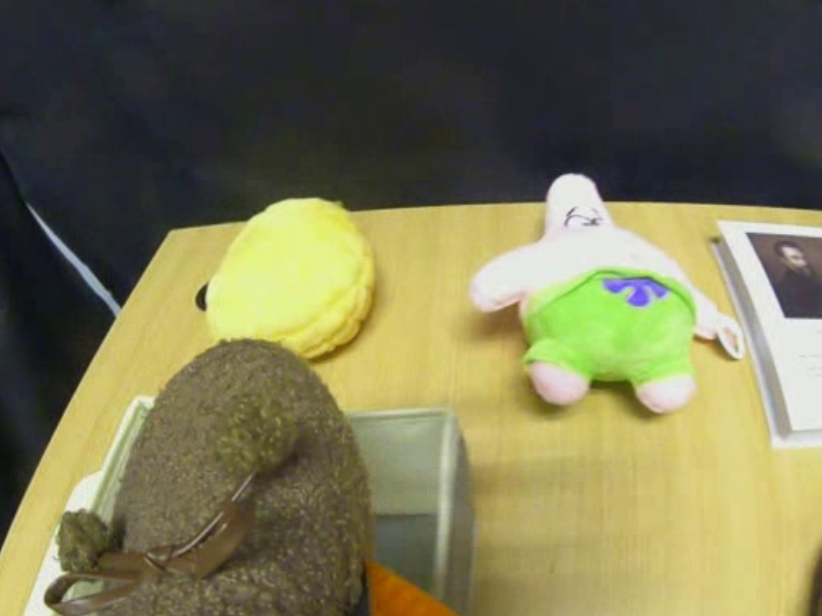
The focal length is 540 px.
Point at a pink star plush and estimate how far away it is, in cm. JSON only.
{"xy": [600, 298], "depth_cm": 33.5}
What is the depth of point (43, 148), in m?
0.71
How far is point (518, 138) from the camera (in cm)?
56.9
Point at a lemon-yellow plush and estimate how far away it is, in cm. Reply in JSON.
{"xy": [290, 276], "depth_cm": 43.3}
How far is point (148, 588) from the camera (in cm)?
10.5
